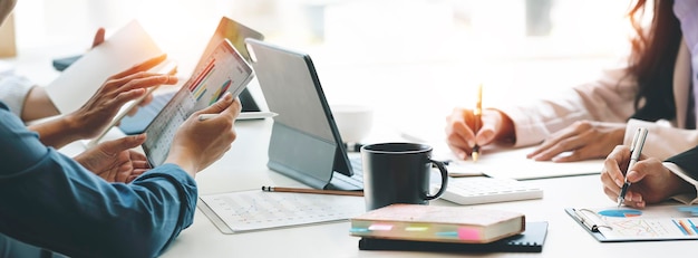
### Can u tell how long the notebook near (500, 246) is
about 0.21 m

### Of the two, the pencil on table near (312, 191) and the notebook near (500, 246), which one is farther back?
the pencil on table

